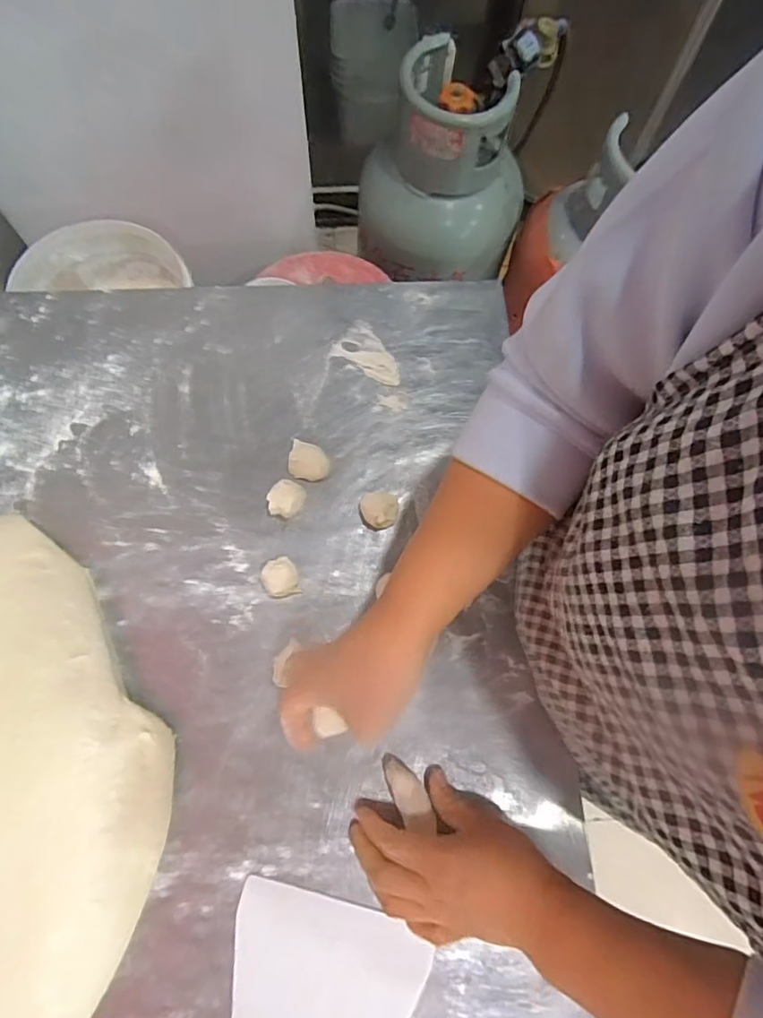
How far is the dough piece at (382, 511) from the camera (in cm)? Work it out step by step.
Edge pixels: (358, 510), (400, 510)
True span: about 3.8 cm
Span in pixels = 400 - 358 = 42 px
Focal length: about 550 px
Depth = focal length * true span / span in pixels = 550 * 3.8 / 42 = 49.8 cm
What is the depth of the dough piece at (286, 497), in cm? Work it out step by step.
Edge pixels: (265, 499), (305, 498)
True span: about 3.7 cm
Span in pixels = sqrt((305 - 265)^2 + (499 - 498)^2) = 40 px
Depth = focal length * true span / span in pixels = 550 * 3.7 / 40 = 50.9 cm
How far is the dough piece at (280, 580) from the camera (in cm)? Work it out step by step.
Edge pixels: (280, 556), (280, 599)
True span: about 3.7 cm
Span in pixels = 599 - 556 = 43 px
Depth = focal length * true span / span in pixels = 550 * 3.7 / 43 = 47.3 cm
